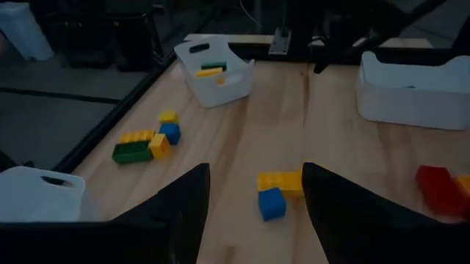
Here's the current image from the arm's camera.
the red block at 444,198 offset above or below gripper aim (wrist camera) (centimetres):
down by 12.7
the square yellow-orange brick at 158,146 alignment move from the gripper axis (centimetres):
left by 14.4 and down by 10.2
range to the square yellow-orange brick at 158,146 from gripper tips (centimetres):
32.9
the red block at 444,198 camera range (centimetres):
30.5
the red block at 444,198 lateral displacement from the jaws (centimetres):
right by 25.9
